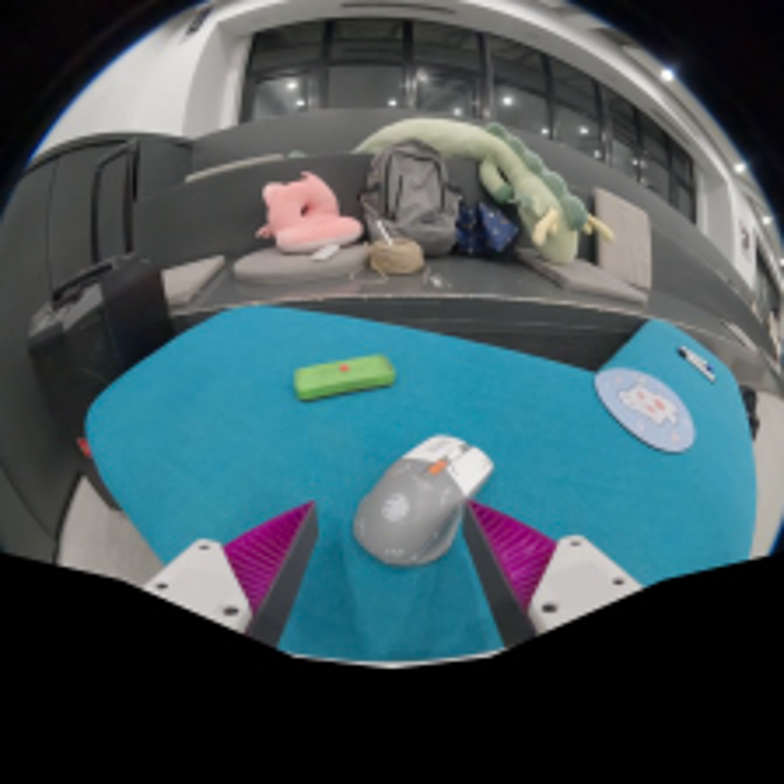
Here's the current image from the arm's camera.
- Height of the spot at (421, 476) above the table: 1.6 inches
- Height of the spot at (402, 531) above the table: 1.2 inches
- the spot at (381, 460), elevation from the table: 0.0 inches
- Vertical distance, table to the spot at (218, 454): 0.0 inches
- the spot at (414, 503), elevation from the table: 1.5 inches
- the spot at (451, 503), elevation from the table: 1.3 inches
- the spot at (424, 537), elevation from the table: 1.0 inches
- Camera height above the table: 8.1 inches
